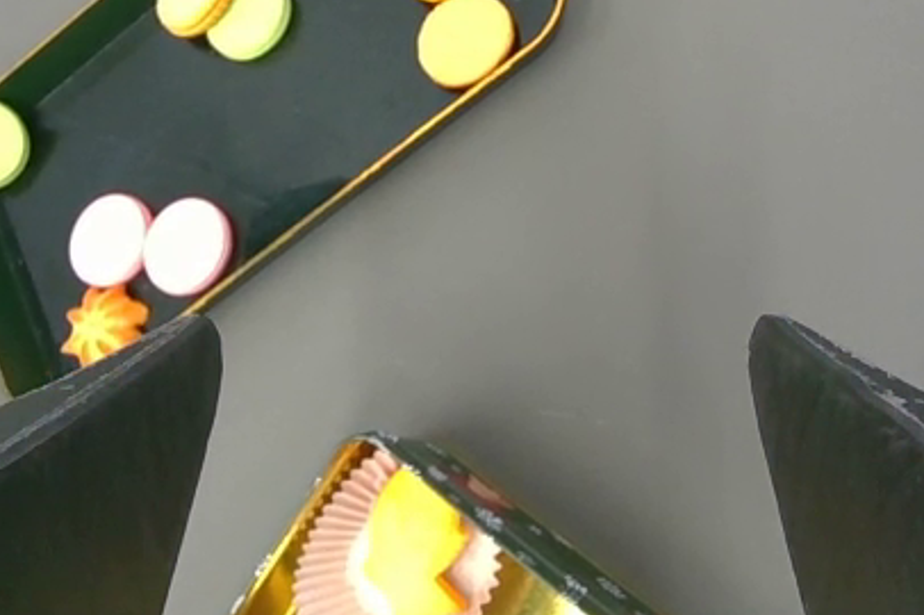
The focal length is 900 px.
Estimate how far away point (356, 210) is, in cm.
39.3
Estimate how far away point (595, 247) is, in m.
0.351
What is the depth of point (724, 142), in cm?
34.5
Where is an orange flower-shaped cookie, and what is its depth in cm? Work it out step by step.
Location: (108, 320)
Endpoints: (75, 356), (127, 297)
Size in the image = √((127 − 75)² + (356 − 297)²) = 79 px
Actual size ≈ 3.7 cm
Depth = focal length × actual size ÷ size in the image = 900 × 3.7 ÷ 79 = 42.2 cm
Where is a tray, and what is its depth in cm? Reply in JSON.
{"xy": [133, 110], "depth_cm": 45.0}
